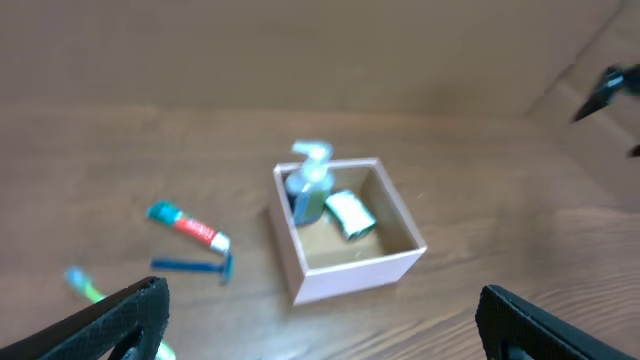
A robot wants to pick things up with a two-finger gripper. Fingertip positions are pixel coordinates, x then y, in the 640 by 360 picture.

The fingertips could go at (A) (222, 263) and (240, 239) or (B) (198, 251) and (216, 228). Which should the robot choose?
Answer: B

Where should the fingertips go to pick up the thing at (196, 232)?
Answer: [[181, 239], [198, 219]]

